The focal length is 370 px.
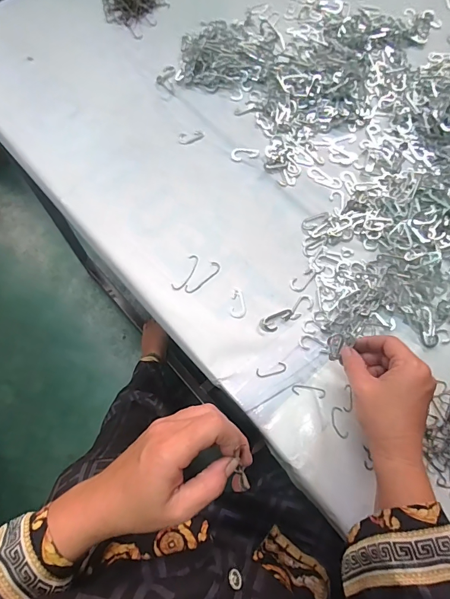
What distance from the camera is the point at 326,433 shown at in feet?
1.299

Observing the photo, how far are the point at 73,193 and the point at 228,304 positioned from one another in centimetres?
26.4

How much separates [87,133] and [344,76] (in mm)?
374

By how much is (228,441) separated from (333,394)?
19.5 centimetres

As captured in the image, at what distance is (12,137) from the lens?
53.7 cm

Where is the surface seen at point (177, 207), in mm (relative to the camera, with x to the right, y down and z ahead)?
(-65, -121, 507)

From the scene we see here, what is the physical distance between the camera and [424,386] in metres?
0.318

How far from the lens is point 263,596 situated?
26.5cm

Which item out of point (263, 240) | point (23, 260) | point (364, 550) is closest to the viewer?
point (364, 550)

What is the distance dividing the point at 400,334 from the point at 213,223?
10.47 inches

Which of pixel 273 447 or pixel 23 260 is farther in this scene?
pixel 23 260

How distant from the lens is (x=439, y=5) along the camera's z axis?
66.7cm

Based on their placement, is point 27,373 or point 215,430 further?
point 27,373

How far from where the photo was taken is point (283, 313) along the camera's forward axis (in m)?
0.441

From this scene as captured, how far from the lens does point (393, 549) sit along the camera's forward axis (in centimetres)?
28.1

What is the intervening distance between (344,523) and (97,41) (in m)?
0.762

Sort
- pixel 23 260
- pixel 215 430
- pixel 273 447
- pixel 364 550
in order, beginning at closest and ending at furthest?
pixel 215 430
pixel 364 550
pixel 273 447
pixel 23 260

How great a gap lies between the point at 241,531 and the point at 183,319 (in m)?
0.269

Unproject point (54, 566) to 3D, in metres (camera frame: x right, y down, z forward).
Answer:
(-0.121, 0.189, 0.242)

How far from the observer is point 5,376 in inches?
47.48

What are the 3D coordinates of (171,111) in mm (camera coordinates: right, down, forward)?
(-80, -274, 565)

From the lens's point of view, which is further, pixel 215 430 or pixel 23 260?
pixel 23 260

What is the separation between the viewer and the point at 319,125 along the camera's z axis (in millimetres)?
559
